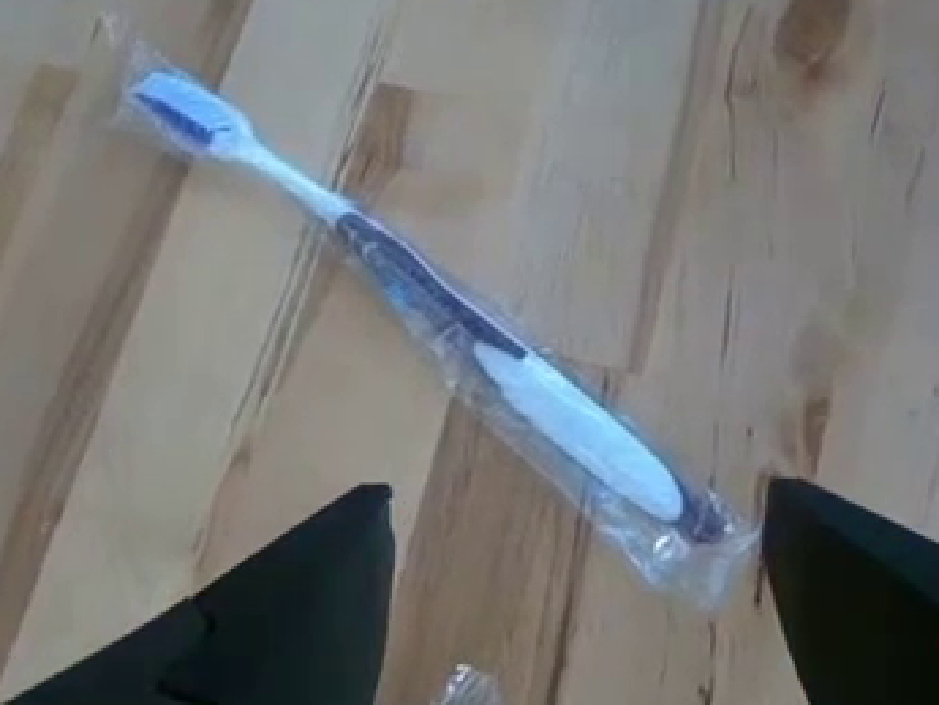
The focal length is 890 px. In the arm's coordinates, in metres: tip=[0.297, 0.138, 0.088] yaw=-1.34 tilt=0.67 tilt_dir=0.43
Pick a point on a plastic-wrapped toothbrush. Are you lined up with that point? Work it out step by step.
Plastic-wrapped toothbrush: at (665, 521)
Spot straight below the gripper: (623, 567)
Gap right in the image: about 0.010 m
Gap up in the image: about 0.010 m
Image right, in the arm's axes = (cos(yaw), sin(yaw)) = (cos(-1.34), sin(-1.34)) = (0.229, -0.973)
Image up, in the arm's axes = (-sin(yaw), cos(yaw)) = (0.973, 0.229)
Move = gap right * image right + gap up * image up = 0.010 * (0.229, -0.973) + 0.010 * (0.973, 0.229) = (0.012, -0.007) m
Target = tip + move = (0.297, 0.138) + (0.012, -0.007) = (0.309, 0.131) m
Distance to move = sqrt(0.012^2 + (-0.007)^2) = 0.014 m
Lined up (within 0.02 m)? 0.014 < 0.02, so yes
